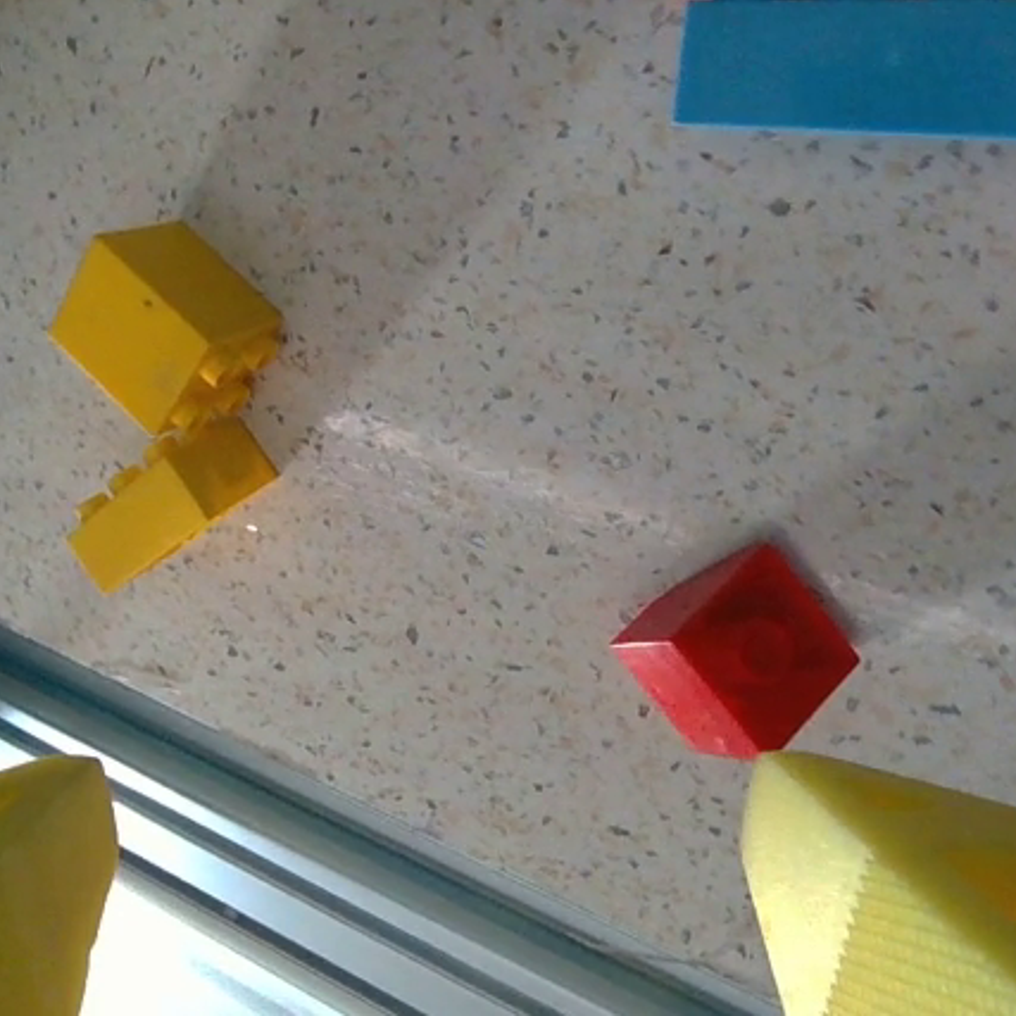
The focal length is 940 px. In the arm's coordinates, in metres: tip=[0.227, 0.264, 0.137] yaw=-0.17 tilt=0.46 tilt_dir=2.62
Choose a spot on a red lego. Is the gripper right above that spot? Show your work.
Red lego: at (738, 653)
Going straight down, the gripper lands at: (669, 451)
Error right in the picture ≈ 0.020 m
Error up in the picture ≈ -0.034 m
Picture right, in the arm's axes = (cos(yaw), sin(yaw)) = (cos(-0.17), sin(-0.17)) = (0.986, -0.169)
Picture up, in the arm's axes = (-sin(yaw), cos(yaw)) = (0.169, 0.986)
Move = error right × picture right + error up × picture up = 0.020 × (0.986, -0.169) + (-0.034) × (0.169, 0.986) = (0.014, -0.037) m
New position = tip + move = (0.227, 0.264) + (0.014, -0.037) = (0.241, 0.227) m
Length of the move = √(0.014² + (-0.037)²) = 0.040 m
Lined up (within 0.02 m)? 0.040 ≥ 0.02, so no
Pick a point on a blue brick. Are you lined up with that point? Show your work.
Blue brick: at (971, 63)
Going straight down, the gripper lands at: (669, 451)
Error right in the picture ≈ 0.044 m
Error up in the picture ≈ 0.075 m
Picture right, in the arm's axes = (cos(yaw), sin(yaw)) = (cos(-0.17), sin(-0.17)) = (0.986, -0.169)
Picture up, in the arm's axes = (-sin(yaw), cos(yaw)) = (0.169, 0.986)
Move = error right × picture right + error up × picture up = 0.044 × (0.986, -0.169) + 0.075 × (0.169, 0.986) = (0.056, 0.067) m
New position = tip + move = (0.227, 0.264) + (0.056, 0.067) = (0.283, 0.331) m
Length of the move = √(0.056² + 0.067²) = 0.087 m
Lined up (within 0.02 m)? 0.087 ≥ 0.02, so no
